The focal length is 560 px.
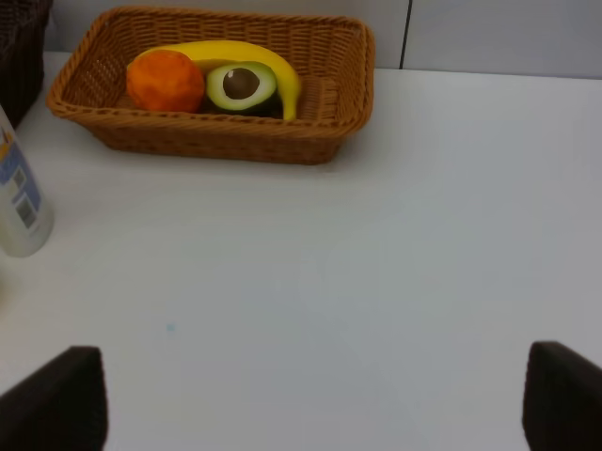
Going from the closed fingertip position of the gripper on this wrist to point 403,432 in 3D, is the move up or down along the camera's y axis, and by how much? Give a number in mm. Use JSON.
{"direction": "down", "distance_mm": 104}

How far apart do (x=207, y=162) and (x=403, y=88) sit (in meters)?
0.248

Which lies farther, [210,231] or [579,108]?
[579,108]

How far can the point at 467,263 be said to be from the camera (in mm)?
478

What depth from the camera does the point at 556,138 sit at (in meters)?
0.592

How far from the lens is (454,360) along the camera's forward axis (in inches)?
16.38

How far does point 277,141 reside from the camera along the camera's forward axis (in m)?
0.522

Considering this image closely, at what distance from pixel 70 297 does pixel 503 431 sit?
1.104ft

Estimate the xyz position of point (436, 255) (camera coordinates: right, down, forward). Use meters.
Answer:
(0.117, 0.022, 0.485)

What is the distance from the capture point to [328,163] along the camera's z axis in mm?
565

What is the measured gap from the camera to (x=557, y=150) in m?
0.579

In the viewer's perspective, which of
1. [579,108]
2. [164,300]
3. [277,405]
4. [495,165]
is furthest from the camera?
[579,108]

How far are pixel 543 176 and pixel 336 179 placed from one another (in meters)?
0.200

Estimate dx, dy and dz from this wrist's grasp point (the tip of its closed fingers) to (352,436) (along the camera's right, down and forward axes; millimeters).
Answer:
(30, 106, 258)

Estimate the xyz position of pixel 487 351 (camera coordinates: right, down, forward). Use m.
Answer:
(0.139, 0.090, 0.421)

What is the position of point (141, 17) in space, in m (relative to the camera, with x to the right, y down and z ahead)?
(-0.174, -0.234, 0.630)

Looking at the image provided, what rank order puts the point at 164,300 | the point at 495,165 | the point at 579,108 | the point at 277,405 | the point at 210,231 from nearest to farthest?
the point at 277,405, the point at 164,300, the point at 210,231, the point at 495,165, the point at 579,108

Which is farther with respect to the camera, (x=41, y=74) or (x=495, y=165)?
(x=41, y=74)

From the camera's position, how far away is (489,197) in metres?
0.532

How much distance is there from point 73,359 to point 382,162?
0.487 metres

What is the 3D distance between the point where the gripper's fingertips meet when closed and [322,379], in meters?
0.296

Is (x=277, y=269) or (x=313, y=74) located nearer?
(x=277, y=269)

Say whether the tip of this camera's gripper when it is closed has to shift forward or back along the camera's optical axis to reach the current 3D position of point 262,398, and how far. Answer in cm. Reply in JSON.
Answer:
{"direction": "forward", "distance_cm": 27.6}

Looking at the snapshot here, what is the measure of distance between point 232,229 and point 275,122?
0.337 ft

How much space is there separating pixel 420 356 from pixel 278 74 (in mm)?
324

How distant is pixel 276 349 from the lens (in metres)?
0.422

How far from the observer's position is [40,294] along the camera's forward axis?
1.498 feet
